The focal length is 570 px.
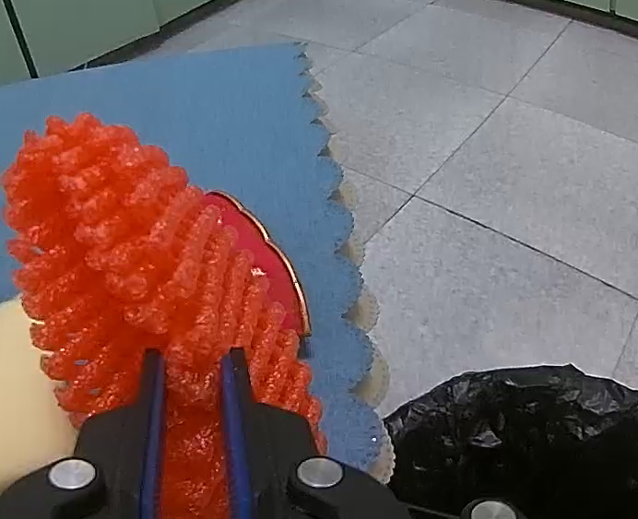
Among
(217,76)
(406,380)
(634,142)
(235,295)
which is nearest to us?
(235,295)

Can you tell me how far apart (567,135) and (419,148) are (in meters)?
0.377

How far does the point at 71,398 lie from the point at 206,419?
0.117ft

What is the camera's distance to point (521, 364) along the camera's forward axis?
2.710ft

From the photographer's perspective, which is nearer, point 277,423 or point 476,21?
point 277,423

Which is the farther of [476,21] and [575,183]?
[476,21]

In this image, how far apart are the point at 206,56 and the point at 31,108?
0.158 m

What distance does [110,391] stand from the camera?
0.122 metres

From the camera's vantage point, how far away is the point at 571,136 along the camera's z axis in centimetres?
123.8

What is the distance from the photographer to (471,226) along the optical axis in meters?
1.048

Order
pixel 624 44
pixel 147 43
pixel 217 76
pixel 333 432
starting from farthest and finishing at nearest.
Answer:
pixel 147 43
pixel 624 44
pixel 217 76
pixel 333 432

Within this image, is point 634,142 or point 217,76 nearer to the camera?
point 217,76

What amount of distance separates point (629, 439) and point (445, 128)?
98.2 cm

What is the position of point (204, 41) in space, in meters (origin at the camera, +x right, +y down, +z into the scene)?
(-0.369, -0.740, 1.791)

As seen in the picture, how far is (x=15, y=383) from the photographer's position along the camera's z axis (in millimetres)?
185

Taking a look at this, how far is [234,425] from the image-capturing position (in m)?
0.093

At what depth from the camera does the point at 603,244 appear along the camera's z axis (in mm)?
990

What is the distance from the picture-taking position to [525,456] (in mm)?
463

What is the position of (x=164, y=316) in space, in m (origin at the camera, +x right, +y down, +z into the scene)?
(-0.032, 0.012, 0.117)

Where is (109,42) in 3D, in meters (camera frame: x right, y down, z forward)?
(-0.664, -0.710, 1.661)

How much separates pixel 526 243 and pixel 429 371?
1.111 ft

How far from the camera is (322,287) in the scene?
10.09 inches

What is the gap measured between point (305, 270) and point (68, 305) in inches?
5.82
